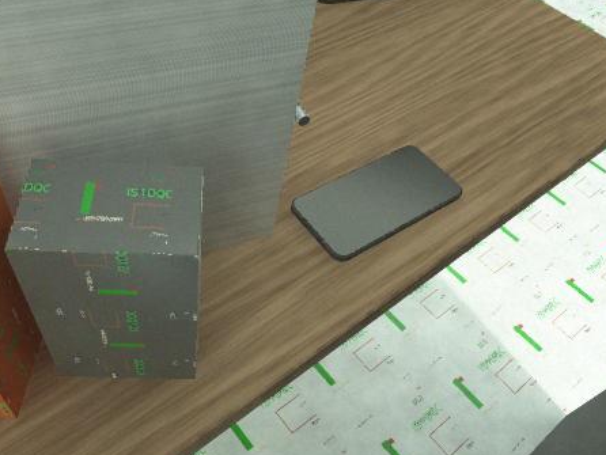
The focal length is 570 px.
Which of the two, the phone at (374, 201) or the box at (112, 265), is further from the camera?

the phone

What is the depth value of the spot at (125, 270)?

0.289 m

How far back from the lens is the spot at (261, 68)?

0.346 m

Q: distance between the phone at (374, 201) and the box at (112, 265)?

0.295 m

Is the distance from the camera to the spot at (82, 234) greater than the distance to the spot at (337, 42)?

nope

Compute the depth of the spot at (603, 304) in camera coordinates.

1.358 m

The spot at (326, 200) is how far from the camera?

0.519 m

